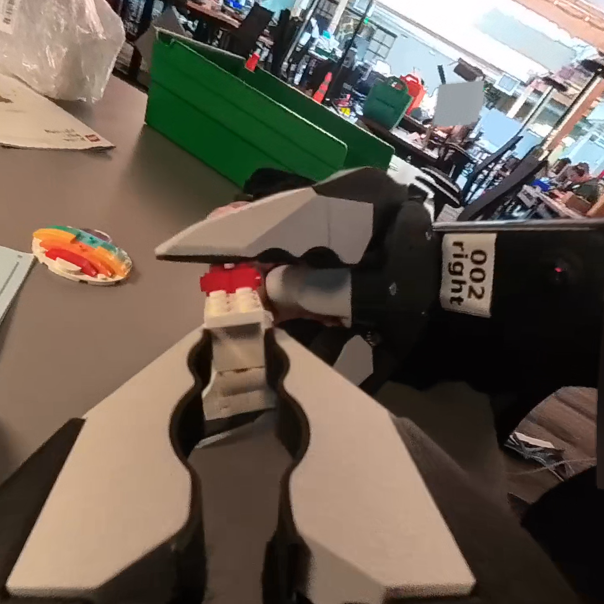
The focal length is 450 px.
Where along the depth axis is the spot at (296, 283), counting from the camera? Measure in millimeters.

214

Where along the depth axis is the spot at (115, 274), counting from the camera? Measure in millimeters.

292

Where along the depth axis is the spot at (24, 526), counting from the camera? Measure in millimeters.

61

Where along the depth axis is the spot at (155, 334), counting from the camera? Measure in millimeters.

267

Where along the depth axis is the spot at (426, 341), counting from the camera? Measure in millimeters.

342

